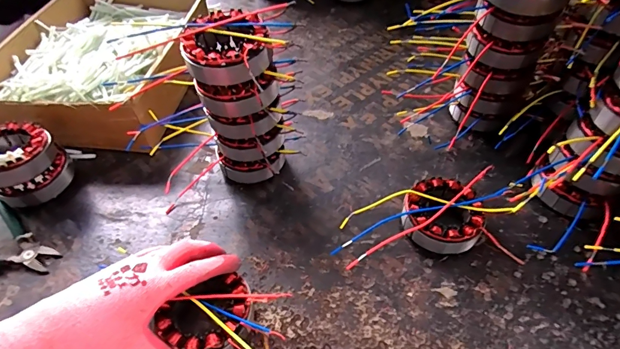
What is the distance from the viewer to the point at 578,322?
14.35 inches

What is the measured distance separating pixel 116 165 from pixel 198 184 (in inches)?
4.82

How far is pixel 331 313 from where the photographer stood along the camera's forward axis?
377mm

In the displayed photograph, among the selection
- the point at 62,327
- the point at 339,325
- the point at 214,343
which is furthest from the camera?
the point at 339,325

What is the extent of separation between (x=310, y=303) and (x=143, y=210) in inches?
9.22

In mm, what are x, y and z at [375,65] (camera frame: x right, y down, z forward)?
(114, -191, 664)

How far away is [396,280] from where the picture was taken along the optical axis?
0.398 meters

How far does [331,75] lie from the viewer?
0.646m

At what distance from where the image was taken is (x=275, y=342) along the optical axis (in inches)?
14.17

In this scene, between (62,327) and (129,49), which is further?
(129,49)

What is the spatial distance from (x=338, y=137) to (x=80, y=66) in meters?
0.368

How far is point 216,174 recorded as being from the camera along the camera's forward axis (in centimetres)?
49.8

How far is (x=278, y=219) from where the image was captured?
1.481 ft

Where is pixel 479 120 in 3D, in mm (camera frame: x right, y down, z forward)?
(234, -74, 518)

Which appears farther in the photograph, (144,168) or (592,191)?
(144,168)

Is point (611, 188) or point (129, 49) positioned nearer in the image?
point (611, 188)

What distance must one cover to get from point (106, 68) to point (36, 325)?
1.182 ft

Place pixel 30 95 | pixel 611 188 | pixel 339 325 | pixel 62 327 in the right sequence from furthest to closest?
pixel 30 95, pixel 611 188, pixel 339 325, pixel 62 327

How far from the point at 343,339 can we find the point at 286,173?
220mm

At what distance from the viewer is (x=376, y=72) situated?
0.648m

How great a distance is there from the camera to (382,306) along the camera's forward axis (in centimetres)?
38.0

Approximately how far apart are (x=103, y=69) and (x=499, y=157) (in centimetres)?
55.2

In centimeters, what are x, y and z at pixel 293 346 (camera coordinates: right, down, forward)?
(-1.6, 16.2, 35.6)
